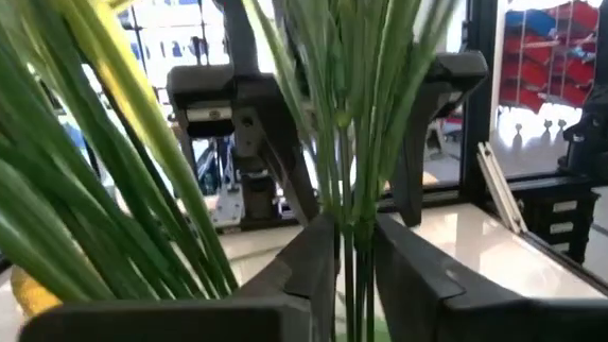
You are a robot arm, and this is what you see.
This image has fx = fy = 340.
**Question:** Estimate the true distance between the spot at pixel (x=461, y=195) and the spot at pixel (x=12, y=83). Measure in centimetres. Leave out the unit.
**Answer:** 62.2

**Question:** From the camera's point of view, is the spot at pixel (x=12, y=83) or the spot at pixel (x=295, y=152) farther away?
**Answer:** spot at pixel (x=295, y=152)

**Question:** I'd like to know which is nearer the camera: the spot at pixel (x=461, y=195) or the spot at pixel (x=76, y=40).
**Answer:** spot at pixel (x=76, y=40)

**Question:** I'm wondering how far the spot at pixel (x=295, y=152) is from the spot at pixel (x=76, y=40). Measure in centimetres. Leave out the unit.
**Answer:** 10.8

